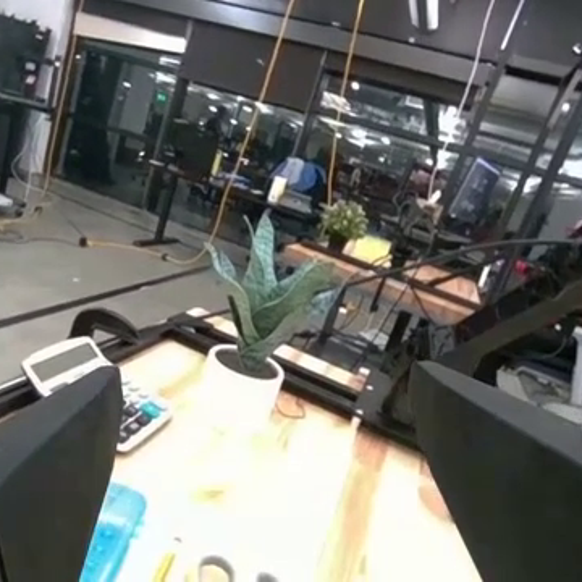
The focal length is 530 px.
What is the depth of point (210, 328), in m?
0.885
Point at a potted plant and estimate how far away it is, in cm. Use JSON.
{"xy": [345, 220], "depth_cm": 239.6}
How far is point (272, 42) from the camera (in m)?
4.469
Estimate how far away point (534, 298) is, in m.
0.558
